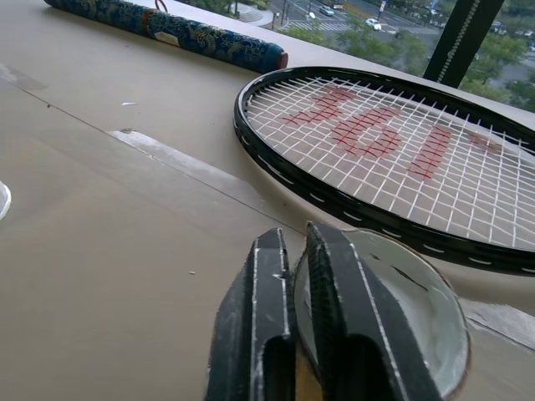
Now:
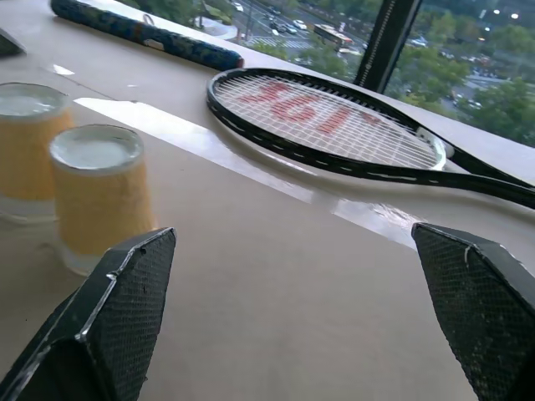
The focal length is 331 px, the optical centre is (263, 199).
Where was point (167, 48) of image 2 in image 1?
[183, 44]
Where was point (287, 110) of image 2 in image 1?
[358, 136]
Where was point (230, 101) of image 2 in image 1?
[269, 124]
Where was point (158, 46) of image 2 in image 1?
[172, 40]
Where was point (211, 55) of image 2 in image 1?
[243, 51]
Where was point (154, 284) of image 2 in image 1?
on the gripper
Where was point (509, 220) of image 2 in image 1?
out of view
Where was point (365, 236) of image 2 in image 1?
out of view
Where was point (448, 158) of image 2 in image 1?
out of view
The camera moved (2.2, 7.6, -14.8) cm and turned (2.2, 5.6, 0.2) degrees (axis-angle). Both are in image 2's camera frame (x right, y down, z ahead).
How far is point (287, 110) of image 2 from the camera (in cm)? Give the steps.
Same point in image 1: (358, 136)
Lens distortion: small
With the camera's turn undone = (358, 136) rotated by (-2.2, -5.6, -0.2) degrees = (323, 150)
Parallax in y = 150 - 110 = 40 px
Pixels from centre = 150 - 199 = -49 px
Depth = (focal length * move down - pixels from centre * move ahead) / parallax = (331 * 7.6 - (-49) * (-14.8)) / 40 = (2515.6 - 725.2) / 40 = 1790.4 / 40 = 44.8 cm
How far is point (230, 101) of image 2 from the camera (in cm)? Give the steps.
Same point in image 1: (269, 124)
Lens distortion: small
With the camera's turn undone = (269, 124) rotated by (-2.2, -5.6, -0.2) degrees = (236, 137)
Parallax in y = 137 - 101 = 36 px
Pixels from centre = 137 - 199 = -62 px
Depth = (focal length * move down - pixels from centre * move ahead) / parallax = (331 * 7.6 - (-62) * (-14.8)) / 36 = (2515.6 - 917.6) / 36 = 1598 / 36 = 44.4 cm
